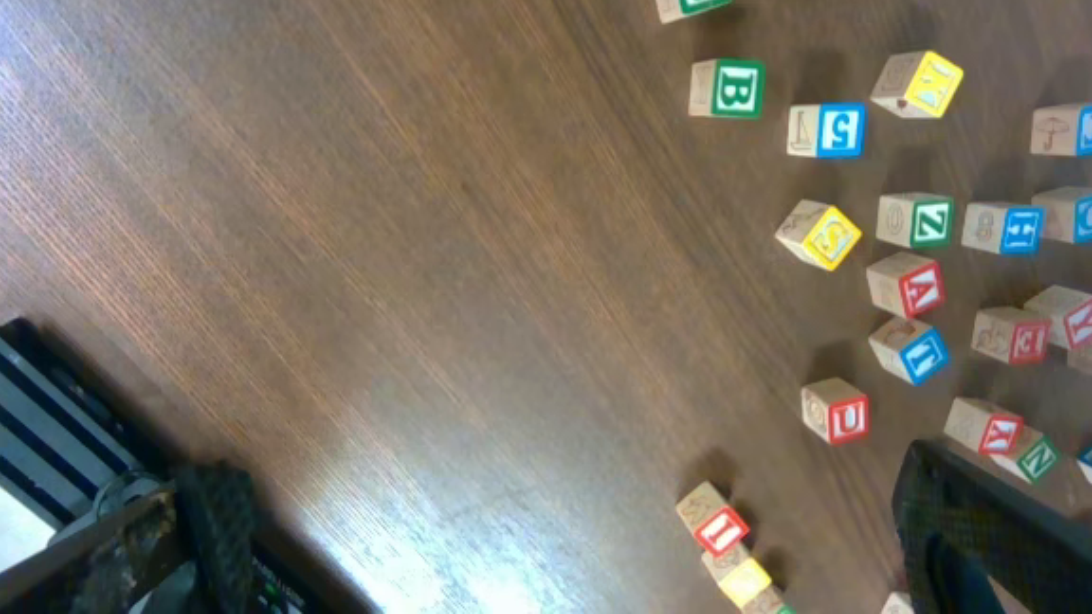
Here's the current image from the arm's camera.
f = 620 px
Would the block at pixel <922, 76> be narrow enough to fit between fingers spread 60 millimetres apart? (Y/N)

Y

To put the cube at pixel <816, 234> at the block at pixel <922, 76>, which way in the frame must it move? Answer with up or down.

up

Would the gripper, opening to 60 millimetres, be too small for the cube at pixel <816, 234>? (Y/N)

N

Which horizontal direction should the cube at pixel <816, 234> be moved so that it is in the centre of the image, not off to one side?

left

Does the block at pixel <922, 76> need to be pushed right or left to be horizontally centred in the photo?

left

